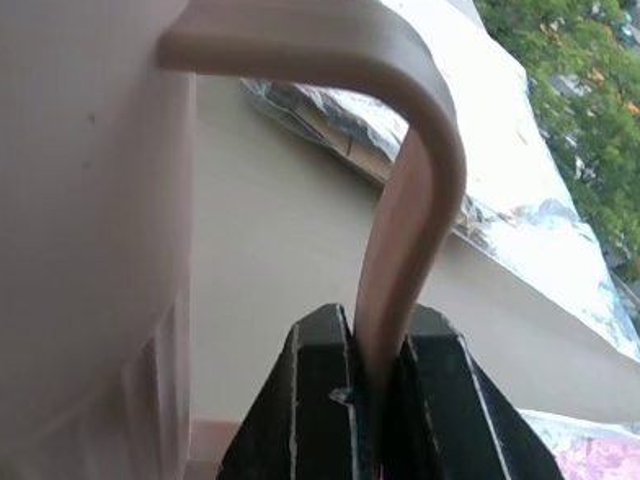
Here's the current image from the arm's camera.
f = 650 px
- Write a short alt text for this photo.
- Dark gripper fingers hold the curved handle of a pale pinkish object, with shiny foil and green leaves behind.
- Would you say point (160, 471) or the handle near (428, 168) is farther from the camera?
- point (160, 471)
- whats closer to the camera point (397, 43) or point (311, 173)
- point (397, 43)
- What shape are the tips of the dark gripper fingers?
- Blocky and tapered, with angled flat faces
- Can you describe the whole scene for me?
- Two dark gripper fingers with worn, pale edges are closed around the curved handle of a pale pinkish object that fills the left side. Behind it is a plain beige surface with crinkled, shiny silver material along it. Green foliage shows in the top right corner, and there is a patch of pink at the bottom right.
